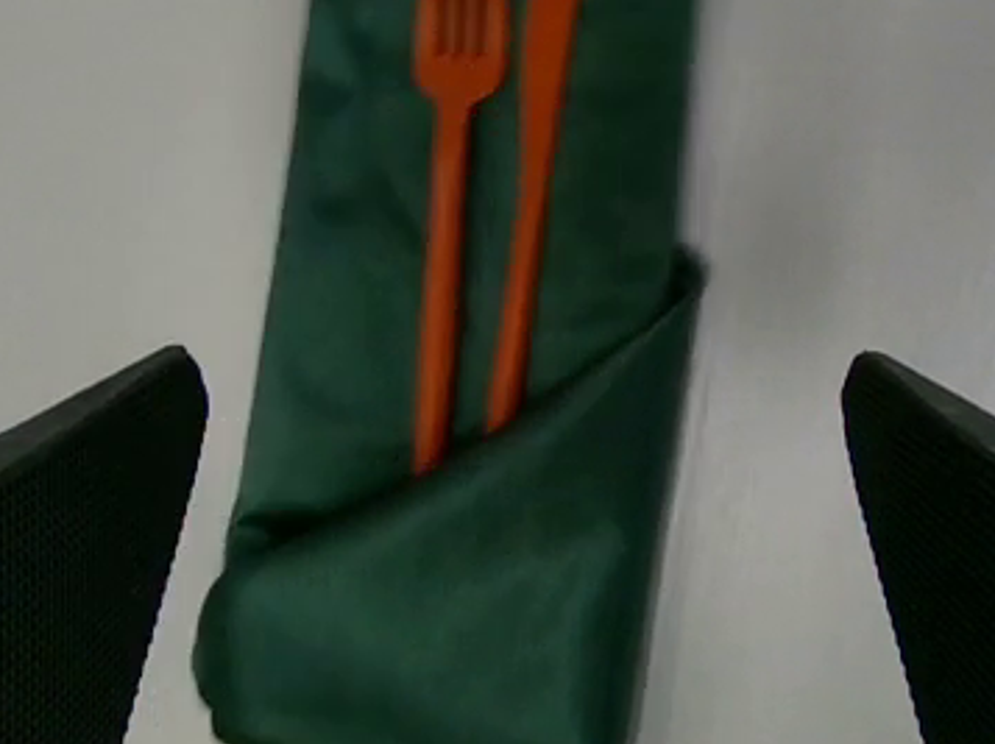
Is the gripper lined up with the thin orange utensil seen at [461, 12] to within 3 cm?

no

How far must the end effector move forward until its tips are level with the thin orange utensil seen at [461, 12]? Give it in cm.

Around 13.8 cm forward.

